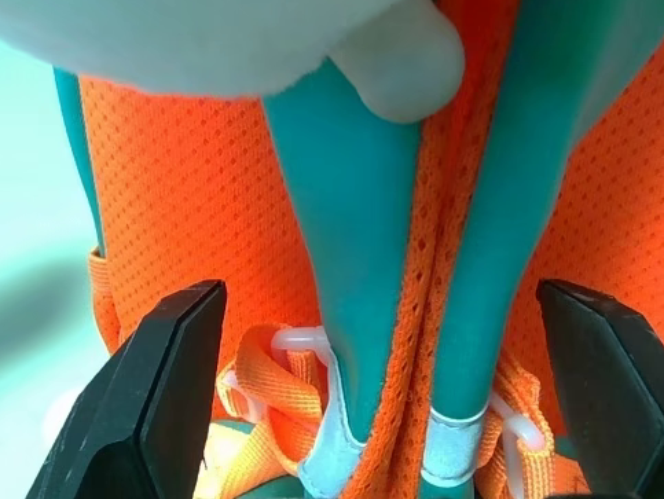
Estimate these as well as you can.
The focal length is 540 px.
Report the depth value at the point at (430, 369). Answer in cm. Answer in JSON. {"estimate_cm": 10.6}
What is the depth value of the point at (385, 47), in cm? Answer in JSON. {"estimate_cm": 7.4}
What's the range from the camera to the point at (656, 173), in cm? Answer in JSON. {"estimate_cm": 12.7}
Need depth of the point at (455, 109) from the camera. Answer in cm. Answer in JSON. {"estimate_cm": 8.4}
